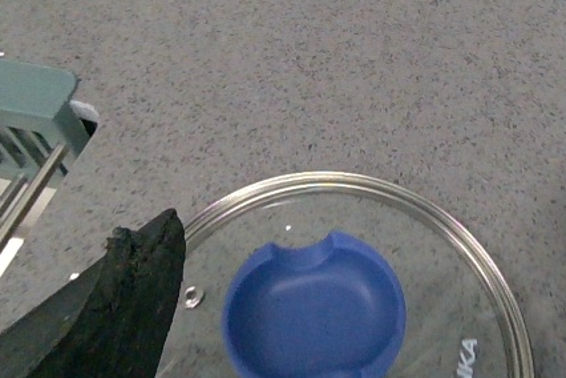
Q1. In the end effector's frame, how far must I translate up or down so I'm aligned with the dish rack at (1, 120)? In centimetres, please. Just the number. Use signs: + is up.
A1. -8.2

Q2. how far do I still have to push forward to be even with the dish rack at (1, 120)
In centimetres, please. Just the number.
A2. 19.6

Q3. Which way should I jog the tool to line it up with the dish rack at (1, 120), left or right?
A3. left

